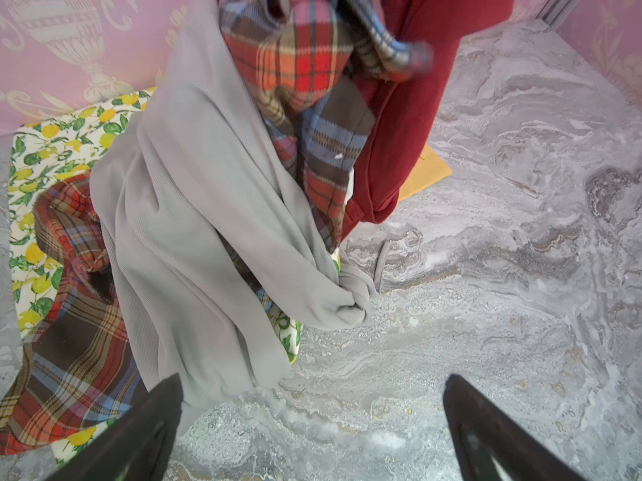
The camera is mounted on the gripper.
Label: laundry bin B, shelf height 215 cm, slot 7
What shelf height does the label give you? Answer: 215 cm
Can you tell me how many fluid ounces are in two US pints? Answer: 32 fluid ounces
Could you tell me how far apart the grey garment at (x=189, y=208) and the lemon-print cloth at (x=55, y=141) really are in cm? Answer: 34
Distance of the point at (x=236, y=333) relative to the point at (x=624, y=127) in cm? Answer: 69
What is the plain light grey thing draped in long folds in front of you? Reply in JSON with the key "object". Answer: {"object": "a piece of soft grey fabric"}
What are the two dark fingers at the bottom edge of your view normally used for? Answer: Gripping and holding objects
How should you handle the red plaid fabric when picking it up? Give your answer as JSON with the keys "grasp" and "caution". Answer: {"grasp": "pinch a loose fold and lift slowly", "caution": "avoid dragging the other fabrics tangled with it"}
